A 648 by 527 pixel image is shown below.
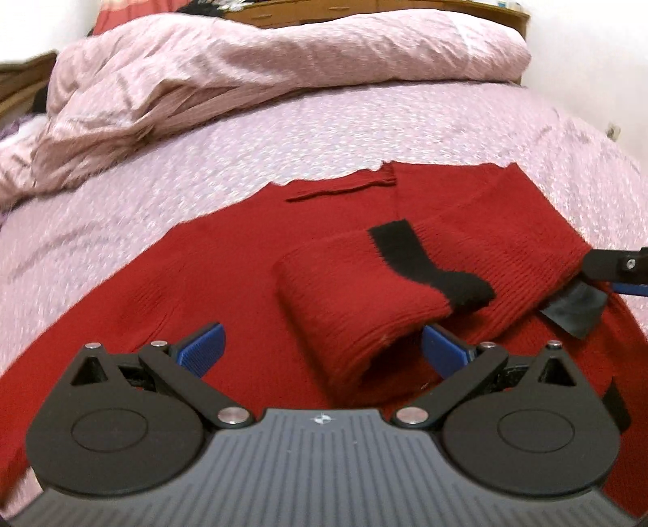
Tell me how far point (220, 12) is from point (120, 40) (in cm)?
129.8

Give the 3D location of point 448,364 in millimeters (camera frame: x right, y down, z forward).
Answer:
(49, 43, 106)

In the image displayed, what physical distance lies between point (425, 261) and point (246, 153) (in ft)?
1.076

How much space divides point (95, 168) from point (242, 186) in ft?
1.267

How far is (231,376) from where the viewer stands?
0.185 metres

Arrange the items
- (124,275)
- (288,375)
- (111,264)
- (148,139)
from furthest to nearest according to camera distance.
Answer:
(148,139) → (111,264) → (124,275) → (288,375)

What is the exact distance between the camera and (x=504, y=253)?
214mm

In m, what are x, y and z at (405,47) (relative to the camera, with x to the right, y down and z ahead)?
(0.183, -0.466, 0.549)

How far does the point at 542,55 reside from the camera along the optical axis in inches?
48.27

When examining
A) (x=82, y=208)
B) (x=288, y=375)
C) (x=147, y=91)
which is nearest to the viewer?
(x=288, y=375)

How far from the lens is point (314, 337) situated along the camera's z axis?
16.7 cm

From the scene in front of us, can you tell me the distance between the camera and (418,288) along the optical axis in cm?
17.1

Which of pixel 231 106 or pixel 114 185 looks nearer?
pixel 114 185

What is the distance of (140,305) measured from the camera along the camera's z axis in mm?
228

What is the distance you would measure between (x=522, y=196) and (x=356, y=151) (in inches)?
8.94

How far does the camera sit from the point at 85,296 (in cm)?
23.8

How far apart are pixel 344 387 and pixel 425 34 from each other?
2.540 ft

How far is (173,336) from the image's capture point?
20.6 cm

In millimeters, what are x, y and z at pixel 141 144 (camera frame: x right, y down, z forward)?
(-382, -231, 521)

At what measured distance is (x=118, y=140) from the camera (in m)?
0.481

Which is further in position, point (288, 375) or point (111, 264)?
point (111, 264)

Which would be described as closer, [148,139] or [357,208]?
[357,208]

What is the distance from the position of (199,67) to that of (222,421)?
2.009 feet
